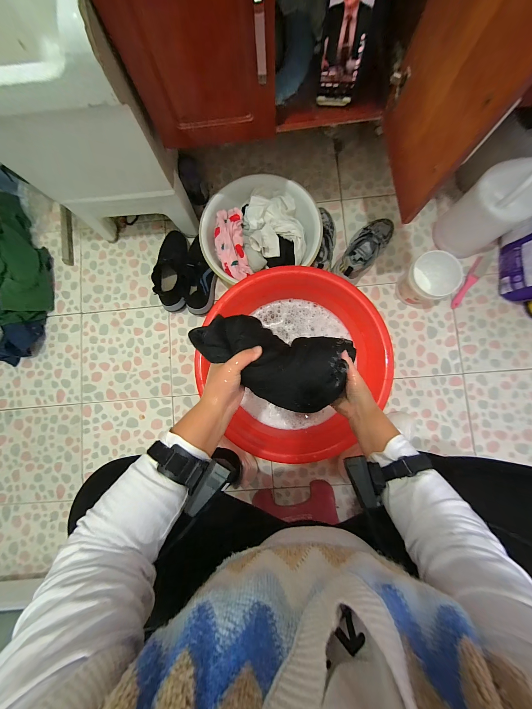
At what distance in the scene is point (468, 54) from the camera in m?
0.287

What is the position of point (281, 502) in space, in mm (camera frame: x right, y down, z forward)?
(44, 429, 695)

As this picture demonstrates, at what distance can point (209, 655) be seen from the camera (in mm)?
161

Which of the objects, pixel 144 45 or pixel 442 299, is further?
pixel 442 299

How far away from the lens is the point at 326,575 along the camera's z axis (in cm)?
23.3

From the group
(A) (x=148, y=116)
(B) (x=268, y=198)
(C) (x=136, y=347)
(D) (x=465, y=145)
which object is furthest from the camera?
(C) (x=136, y=347)

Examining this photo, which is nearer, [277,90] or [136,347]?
[277,90]

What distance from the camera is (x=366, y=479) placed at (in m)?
0.352

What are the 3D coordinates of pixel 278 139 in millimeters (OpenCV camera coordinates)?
(43, -712, 792)

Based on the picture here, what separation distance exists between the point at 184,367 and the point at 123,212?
48.7 centimetres

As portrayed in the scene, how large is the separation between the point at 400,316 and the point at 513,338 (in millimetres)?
336

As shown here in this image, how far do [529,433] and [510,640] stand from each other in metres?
0.789

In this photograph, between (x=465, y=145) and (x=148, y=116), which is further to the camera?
(x=148, y=116)

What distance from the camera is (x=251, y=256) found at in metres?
0.679

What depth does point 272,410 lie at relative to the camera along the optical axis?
25.95 inches

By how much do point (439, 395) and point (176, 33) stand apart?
3.093 ft

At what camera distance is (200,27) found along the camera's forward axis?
34.0 cm

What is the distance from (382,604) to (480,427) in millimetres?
758

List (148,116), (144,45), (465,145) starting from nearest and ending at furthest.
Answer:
(465,145) < (144,45) < (148,116)

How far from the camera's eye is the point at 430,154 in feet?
1.208

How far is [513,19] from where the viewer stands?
0.779ft

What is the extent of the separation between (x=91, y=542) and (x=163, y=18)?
0.662 m

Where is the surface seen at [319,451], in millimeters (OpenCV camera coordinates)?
(125, 225, 559)
